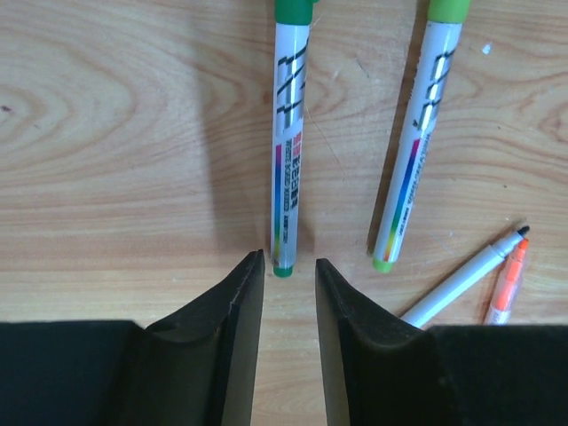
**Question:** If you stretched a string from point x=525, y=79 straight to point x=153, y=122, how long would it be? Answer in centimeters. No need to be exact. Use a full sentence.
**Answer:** Point x=525, y=79 and point x=153, y=122 are 13 centimetres apart.

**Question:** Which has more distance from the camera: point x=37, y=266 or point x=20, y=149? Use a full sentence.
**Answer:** Of point x=20, y=149 and point x=37, y=266, the more distant from the viewpoint is point x=37, y=266.

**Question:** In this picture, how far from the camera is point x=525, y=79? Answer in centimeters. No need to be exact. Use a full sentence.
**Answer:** Point x=525, y=79 is at a depth of 12 centimetres.

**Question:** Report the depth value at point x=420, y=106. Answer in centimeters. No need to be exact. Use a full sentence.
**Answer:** Point x=420, y=106 has a depth from the camera of 11 centimetres.

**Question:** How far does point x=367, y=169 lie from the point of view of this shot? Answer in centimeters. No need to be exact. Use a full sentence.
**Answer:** Looking through the camera, point x=367, y=169 is about 14 centimetres away.

